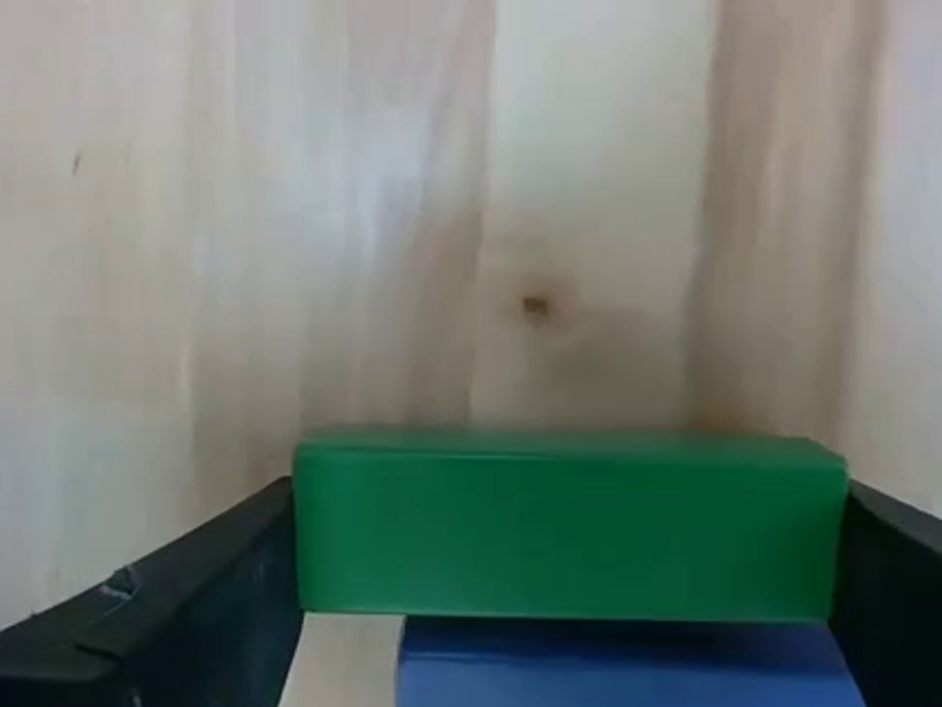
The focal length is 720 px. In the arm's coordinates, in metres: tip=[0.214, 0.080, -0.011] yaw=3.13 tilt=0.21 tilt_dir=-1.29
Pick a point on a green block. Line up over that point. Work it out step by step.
Green block: pixel (568, 525)
Spot straight below the gripper: (575, 513)
Gap right in the picture ≈ -0.002 m
Gap up in the picture ≈ 0.004 m
Picture right, in the arm's axes = (cos(yaw), sin(yaw)) = (cos(3.13), sin(3.13)) = (-1.000, 0.012)
Picture up, in the arm's axes = (-sin(yaw), cos(yaw)) = (-0.012, -1.000)
Move = gap right × picture right + gap up × picture up = -0.002 × (-1.000, 0.012) + 0.004 × (-0.012, -1.000) = (0.002, -0.004) m
Goal = tip + move = (0.214, 0.080) + (0.002, -0.004) = (0.216, 0.076) m
Length of the move = √(0.002² + (-0.004)²) = 0.004 m
Lined up before the move (within 0.02 m)? 0.004 < 0.02, so yes
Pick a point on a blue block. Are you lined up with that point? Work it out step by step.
Blue block: pixel (632, 703)
Spot straight below the gripper: (575, 513)
Gap right in the picture ≈ 0.007 m
Gap up in the picture ≈ -0.023 m
Picture right, in the arm's axes = (cos(yaw), sin(yaw)) = (cos(3.13), sin(3.13)) = (-1.000, 0.012)
Picture up, in the arm's axes = (-sin(yaw), cos(yaw)) = (-0.012, -1.000)
Move = gap right × picture right + gap up × picture up = 0.007 × (-1.000, 0.012) + (-0.023) × (-0.012, -1.000) = (-0.007, 0.023) m
Goal = tip + move = (0.214, 0.080) + (-0.007, 0.023) = (0.207, 0.103) m
Length of the move = √((-0.007)² + 0.023²) = 0.024 m
Lined up (within 0.02 m)? 0.024 ≥ 0.02, so no
